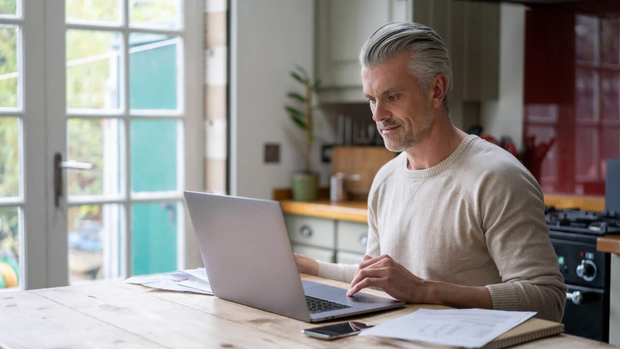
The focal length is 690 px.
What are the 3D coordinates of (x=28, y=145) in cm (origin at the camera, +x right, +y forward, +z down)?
(-124, 303, -13)

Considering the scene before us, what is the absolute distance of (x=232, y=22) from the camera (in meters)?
3.46

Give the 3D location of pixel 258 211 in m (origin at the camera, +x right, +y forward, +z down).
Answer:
(-0.10, 1.31, 0.07)

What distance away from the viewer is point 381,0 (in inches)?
135

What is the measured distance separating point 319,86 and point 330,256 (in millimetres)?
950

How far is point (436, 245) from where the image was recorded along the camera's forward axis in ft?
5.65

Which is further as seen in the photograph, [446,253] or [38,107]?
[38,107]

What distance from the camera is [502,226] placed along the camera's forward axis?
1.58 meters

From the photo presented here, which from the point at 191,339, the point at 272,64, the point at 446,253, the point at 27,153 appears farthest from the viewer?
the point at 272,64

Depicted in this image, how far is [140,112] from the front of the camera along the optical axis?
131 inches

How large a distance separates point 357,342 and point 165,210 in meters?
2.42

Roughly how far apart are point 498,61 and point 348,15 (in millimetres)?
827

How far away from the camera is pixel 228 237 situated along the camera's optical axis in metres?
1.43

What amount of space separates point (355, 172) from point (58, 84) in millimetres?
1521

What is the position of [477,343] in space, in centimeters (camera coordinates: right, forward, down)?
(26, 108, 26)

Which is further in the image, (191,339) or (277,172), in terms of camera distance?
(277,172)

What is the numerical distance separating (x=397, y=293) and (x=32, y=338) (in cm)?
71

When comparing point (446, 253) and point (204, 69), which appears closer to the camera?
point (446, 253)

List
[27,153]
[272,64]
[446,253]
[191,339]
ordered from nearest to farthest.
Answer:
[191,339] < [446,253] < [27,153] < [272,64]

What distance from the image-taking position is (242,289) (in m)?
1.47

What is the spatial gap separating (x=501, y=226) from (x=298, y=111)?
7.23 feet

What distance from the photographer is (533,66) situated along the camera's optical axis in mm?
3504

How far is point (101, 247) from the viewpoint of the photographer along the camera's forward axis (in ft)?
10.8
